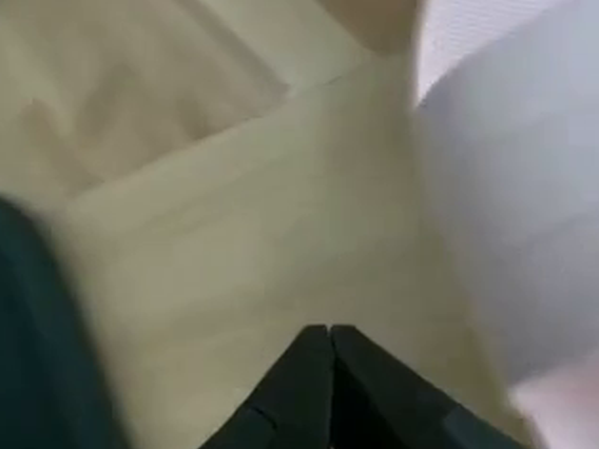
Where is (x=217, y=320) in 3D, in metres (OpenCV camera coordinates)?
(-0.026, 0.031, 0.195)

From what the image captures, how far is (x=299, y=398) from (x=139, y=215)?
0.15 m

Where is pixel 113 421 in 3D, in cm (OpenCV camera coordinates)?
(-6.1, 6.5, 19.7)

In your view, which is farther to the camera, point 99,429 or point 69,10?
point 69,10

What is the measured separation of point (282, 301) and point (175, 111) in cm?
11.3

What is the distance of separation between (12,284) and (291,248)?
9.1 cm

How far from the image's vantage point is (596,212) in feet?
0.37

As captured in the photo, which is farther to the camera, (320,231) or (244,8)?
(244,8)

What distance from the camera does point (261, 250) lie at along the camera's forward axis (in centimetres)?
19.4

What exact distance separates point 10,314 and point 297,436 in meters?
0.16

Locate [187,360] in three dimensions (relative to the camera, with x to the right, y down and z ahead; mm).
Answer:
(-37, 44, 197)

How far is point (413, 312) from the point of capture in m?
0.18

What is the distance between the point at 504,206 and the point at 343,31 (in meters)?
0.14

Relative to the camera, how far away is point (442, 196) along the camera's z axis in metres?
0.13

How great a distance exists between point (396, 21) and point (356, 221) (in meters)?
0.09

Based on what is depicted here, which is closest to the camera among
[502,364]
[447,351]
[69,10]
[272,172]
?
[502,364]

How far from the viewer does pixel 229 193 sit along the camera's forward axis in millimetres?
200

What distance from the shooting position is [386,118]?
186mm

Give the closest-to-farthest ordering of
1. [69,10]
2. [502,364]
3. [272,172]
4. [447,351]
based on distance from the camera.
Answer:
1. [502,364]
2. [447,351]
3. [272,172]
4. [69,10]

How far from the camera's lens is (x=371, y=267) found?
182 mm

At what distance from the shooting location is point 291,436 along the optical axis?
0.07 m

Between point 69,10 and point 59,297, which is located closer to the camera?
point 59,297

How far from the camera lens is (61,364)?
19.1 centimetres
